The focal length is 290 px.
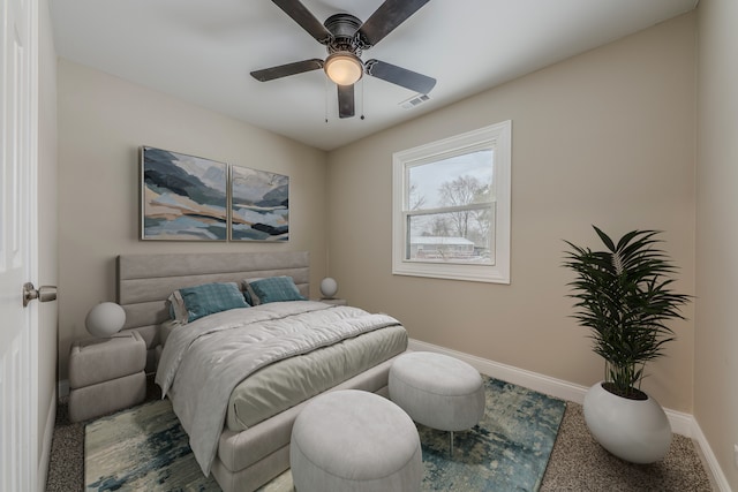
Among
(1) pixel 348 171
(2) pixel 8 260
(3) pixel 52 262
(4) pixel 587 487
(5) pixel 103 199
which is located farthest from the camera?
(1) pixel 348 171

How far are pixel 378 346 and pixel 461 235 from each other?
1543 millimetres

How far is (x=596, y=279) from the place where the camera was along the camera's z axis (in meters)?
1.76

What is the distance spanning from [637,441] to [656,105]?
214 cm

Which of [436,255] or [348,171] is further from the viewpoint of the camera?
[348,171]

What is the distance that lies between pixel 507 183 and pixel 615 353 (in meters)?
1.56

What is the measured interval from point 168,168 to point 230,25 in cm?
151

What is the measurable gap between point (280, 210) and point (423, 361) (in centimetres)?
261

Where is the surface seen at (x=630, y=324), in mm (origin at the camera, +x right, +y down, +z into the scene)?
(1483, 445, 1666)

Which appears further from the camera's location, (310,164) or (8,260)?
(310,164)

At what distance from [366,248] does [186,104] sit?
255 cm

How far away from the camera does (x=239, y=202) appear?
133 inches

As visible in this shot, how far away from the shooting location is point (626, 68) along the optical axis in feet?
6.97

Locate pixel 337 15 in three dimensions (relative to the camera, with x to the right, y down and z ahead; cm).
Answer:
(-19, -141, 180)

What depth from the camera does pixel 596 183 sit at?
225cm

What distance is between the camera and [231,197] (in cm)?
331

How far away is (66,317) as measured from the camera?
2.39 m

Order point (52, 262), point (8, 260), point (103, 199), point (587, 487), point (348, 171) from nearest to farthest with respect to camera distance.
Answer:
1. point (8, 260)
2. point (587, 487)
3. point (52, 262)
4. point (103, 199)
5. point (348, 171)

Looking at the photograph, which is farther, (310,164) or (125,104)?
(310,164)

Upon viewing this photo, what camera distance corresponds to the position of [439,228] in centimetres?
330

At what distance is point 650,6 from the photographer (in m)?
1.86

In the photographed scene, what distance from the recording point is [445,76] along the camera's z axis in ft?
8.50

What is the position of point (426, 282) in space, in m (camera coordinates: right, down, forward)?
(0.64, 0.42, 3.31)
